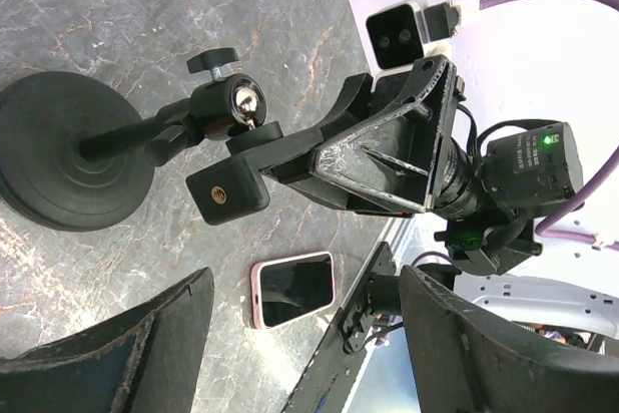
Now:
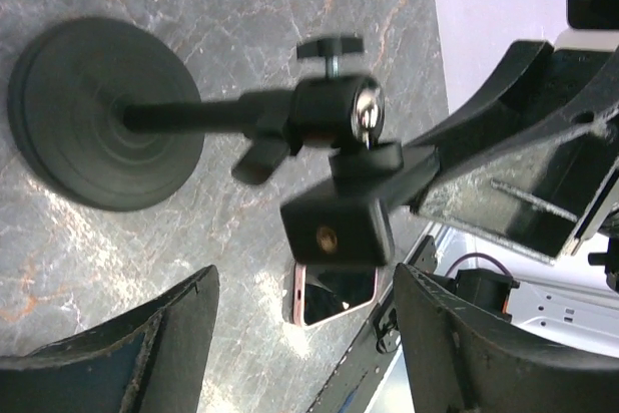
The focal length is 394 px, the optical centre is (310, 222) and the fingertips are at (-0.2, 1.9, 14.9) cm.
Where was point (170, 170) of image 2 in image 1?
[127, 193]
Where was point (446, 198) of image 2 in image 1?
[334, 158]
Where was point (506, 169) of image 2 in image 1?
[370, 139]
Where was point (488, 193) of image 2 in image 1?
[363, 157]
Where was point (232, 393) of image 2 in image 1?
[200, 396]
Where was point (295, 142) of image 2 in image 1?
[199, 135]
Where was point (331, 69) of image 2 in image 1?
[216, 77]
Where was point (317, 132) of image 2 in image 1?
[212, 124]
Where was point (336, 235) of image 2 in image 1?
[225, 191]
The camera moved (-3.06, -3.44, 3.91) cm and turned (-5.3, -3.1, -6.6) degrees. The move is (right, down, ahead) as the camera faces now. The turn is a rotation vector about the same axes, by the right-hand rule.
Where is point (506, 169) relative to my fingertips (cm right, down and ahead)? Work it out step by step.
Match in image 1: (370, 139)
Lens distortion: small
Corrected for the turn = (370, 139) rotated by (5.3, 3.1, 6.6) degrees = (405, 108)
Disparity in x = 405 - 506 = -101 px
Pixels from centre = 405 - 310 = 95 px
Depth = (focal length * move right - pixels from centre * move ahead) / disparity = (394 * (-3.06) - 95 * 3.91) / (-101) = (-1205.64 - 371.45) / (-101) = -1577.09 / (-101) = 15.6 cm
Right of the camera = (x - centre x) * depth / focal length = (506 - 310) * 15.6 / 394 = 7.8 cm
Down from the camera = (y - centre y) * depth / focal length = (169 - 222) * 15.6 / 394 = -2.1 cm
Offset = (right, down, depth) - fingertips = (7.8, -2.1, 15.6) - (-0.2, 1.9, 14.9) = (8.0, -4.0, 0.7) cm
Would the fingertips close on that exact spot? no
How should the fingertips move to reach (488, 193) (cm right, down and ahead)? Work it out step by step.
Match in image 1: (363, 157)
Lens distortion: small
Corrected for the turn = (363, 157) rotated by (5.3, 3.1, 6.6) degrees = (396, 126)
Disparity in x = 396 - 488 = -92 px
Pixels from centre = 396 - 310 = 86 px
Depth = (focal length * move right - pixels from centre * move ahead) / disparity = (394 * (-3.06) - 86 * 3.91) / (-92) = (-1205.64 - 336.26) / (-92) = -1541.9 / (-92) = 16.8 cm
Right of the camera = (x - centre x) * depth / focal length = (488 - 310) * 16.8 / 394 = 7.6 cm
Down from the camera = (y - centre y) * depth / focal length = (193 - 222) * 16.8 / 394 = -1.2 cm
Offset = (right, down, depth) - fingertips = (7.6, -1.2, 16.8) - (-0.2, 1.9, 14.9) = (7.8, -3.1, 1.9) cm
Would the fingertips close on that exact spot? no
